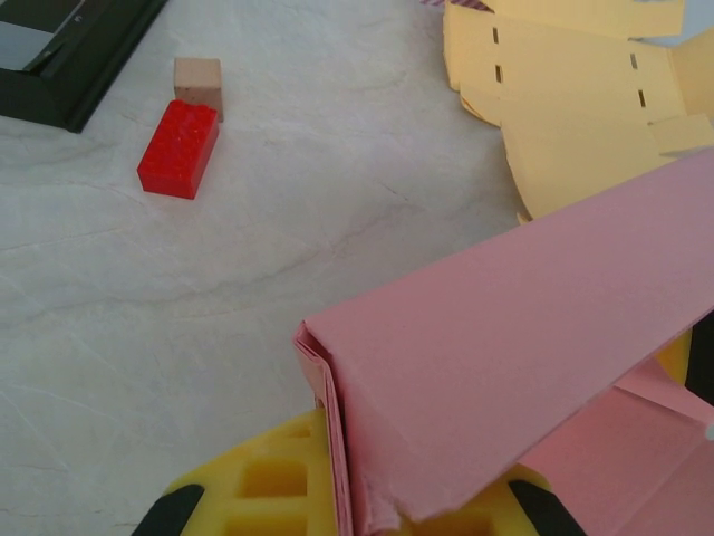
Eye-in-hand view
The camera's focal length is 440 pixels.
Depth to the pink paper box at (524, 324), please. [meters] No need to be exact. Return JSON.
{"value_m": 0.08}

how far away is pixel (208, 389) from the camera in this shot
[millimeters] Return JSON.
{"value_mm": 219}

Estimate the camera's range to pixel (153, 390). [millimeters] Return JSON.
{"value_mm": 214}

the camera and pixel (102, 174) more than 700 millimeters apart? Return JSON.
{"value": false}

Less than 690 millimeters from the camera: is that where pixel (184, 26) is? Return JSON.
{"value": true}

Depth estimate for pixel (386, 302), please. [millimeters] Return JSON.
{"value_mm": 86}

